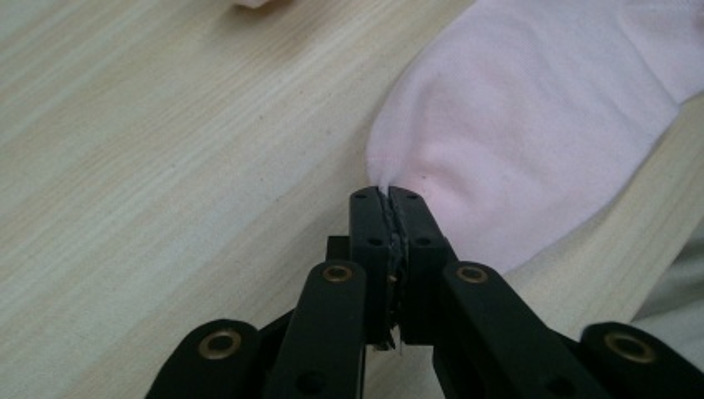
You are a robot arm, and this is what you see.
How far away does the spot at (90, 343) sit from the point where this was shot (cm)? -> Approx. 10.8 cm
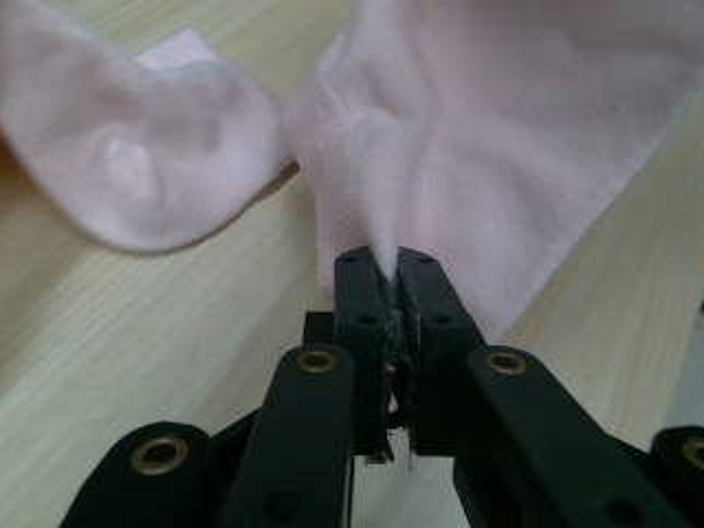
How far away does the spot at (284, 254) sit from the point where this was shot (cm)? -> Approx. 13.9 cm
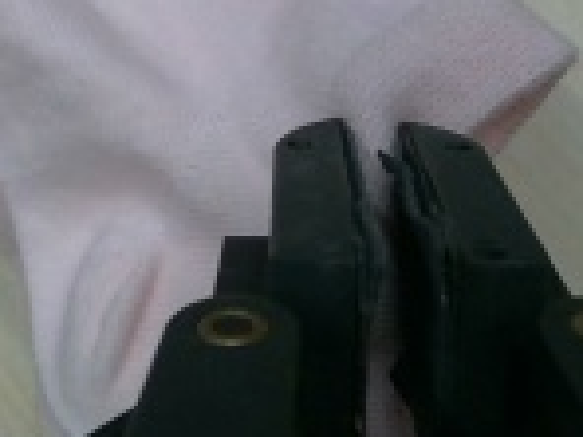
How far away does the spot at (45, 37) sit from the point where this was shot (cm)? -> Approx. 11.0 cm
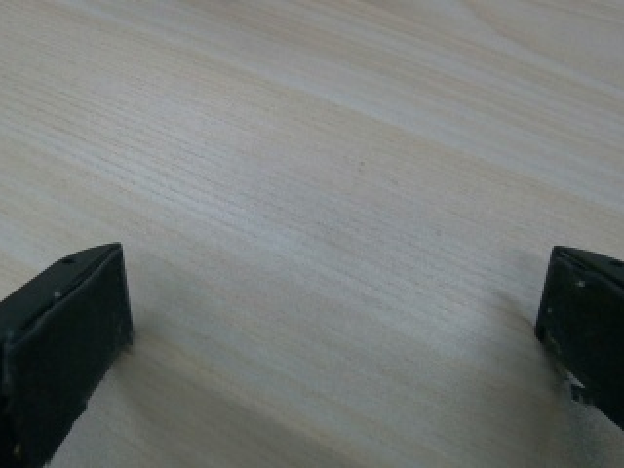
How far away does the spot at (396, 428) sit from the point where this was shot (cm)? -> Approx. 9.8 cm
